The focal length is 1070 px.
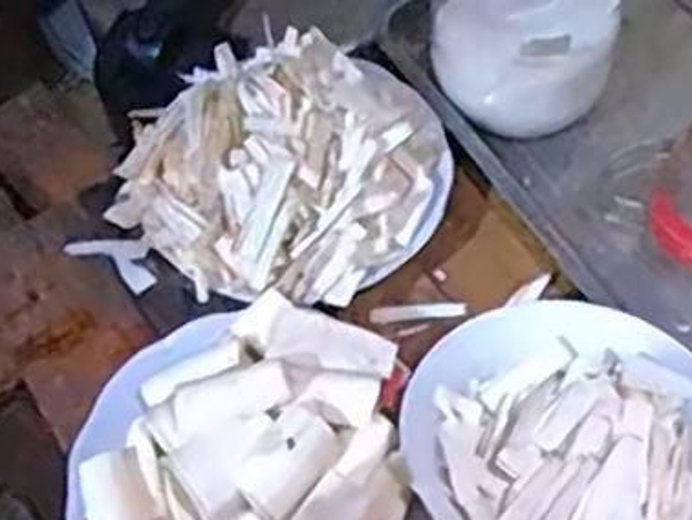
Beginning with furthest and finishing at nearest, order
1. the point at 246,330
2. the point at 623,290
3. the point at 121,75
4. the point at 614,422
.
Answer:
the point at 121,75 → the point at 623,290 → the point at 246,330 → the point at 614,422

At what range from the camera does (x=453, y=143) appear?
743 mm

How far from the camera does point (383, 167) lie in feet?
2.306

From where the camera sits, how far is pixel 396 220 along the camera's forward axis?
70.7 cm

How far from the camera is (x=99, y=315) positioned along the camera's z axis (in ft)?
2.434

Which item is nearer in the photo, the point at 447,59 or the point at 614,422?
the point at 614,422

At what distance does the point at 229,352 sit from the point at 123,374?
67 millimetres

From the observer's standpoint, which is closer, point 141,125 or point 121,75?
point 141,125

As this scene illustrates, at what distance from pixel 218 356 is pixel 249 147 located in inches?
5.39

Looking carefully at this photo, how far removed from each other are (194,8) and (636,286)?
44.9 cm

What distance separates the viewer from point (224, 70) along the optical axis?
2.527ft

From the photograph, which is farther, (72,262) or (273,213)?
(72,262)

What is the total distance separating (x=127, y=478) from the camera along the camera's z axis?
638 mm

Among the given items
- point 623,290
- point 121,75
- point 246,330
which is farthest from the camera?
point 121,75

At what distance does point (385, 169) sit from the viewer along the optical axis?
708mm

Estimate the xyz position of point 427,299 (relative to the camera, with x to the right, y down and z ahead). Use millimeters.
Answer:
(56, 27, 733)

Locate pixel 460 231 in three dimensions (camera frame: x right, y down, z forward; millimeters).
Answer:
(80, -20, 748)

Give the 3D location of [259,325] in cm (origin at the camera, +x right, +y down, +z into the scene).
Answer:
(-5.3, 4.0, 66.9)

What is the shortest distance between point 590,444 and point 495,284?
195mm

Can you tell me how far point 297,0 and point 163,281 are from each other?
0.448 meters

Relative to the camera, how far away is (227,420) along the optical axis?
0.623 m

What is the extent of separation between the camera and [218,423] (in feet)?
2.044

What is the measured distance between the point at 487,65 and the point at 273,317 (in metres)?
0.242
